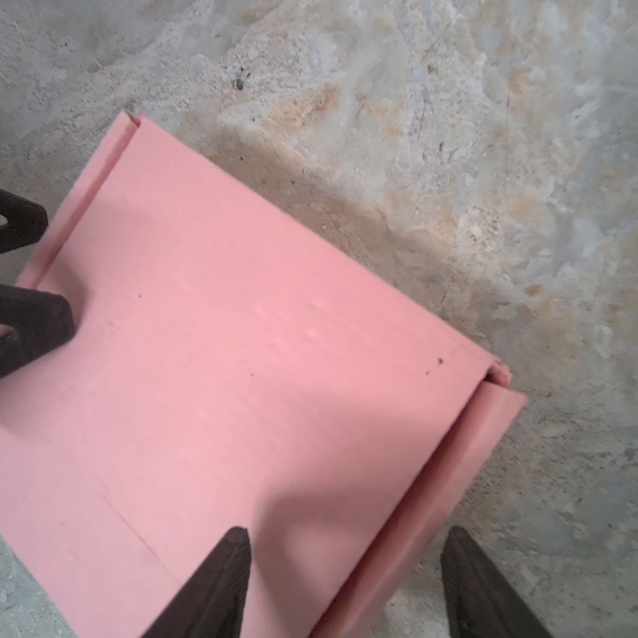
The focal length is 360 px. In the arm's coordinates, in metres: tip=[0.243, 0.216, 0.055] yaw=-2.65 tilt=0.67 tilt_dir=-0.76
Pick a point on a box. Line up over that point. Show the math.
Box: pixel (234, 359)
Where the gripper would land: (335, 547)
Offset right in the image ~ -0.032 m
Offset up in the image ~ 0.048 m
Image right, in the arm's axes = (cos(yaw), sin(yaw)) = (cos(-2.65), sin(-2.65)) = (-0.882, -0.472)
Image up, in the arm's axes = (-sin(yaw), cos(yaw)) = (0.472, -0.882)
Move = offset right * image right + offset up * image up = -0.032 * (-0.882, -0.472) + 0.048 * (0.472, -0.882) = (0.051, -0.027) m
New position = tip + move = (0.243, 0.216) + (0.051, -0.027) = (0.294, 0.189) m
Distance to move = sqrt(0.051**2 + (-0.027)**2) = 0.058 m
Lined up to begin with (within 0.02 m)? 0.058 >= 0.02, so no
